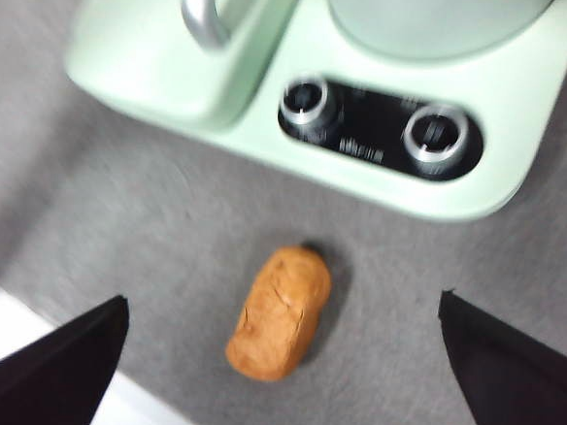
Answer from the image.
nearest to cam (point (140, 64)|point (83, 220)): Point (140, 64).
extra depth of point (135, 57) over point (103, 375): 21.3 cm.
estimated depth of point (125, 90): 32.3 cm.
